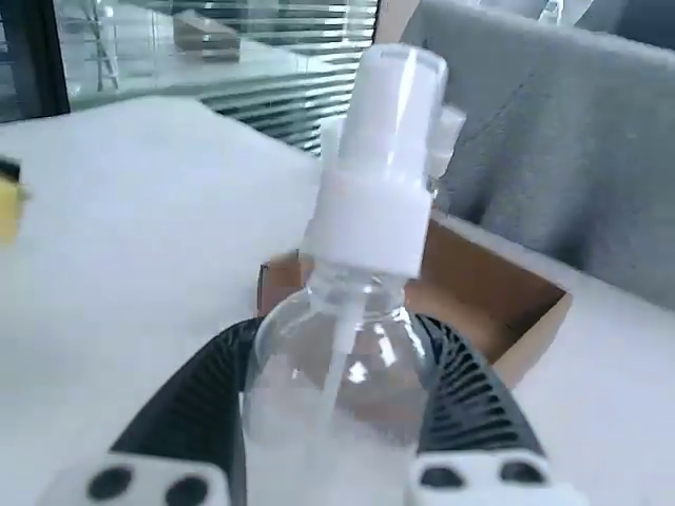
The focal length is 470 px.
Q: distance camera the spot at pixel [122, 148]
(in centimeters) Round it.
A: 55 centimeters
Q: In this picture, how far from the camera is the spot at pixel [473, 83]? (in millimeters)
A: 493 millimeters
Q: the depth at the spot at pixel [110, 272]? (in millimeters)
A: 366 millimeters
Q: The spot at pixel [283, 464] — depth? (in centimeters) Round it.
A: 11 centimeters
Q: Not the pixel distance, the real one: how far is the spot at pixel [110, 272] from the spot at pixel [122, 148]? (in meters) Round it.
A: 0.24 meters
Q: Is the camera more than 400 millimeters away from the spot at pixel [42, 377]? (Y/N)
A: N
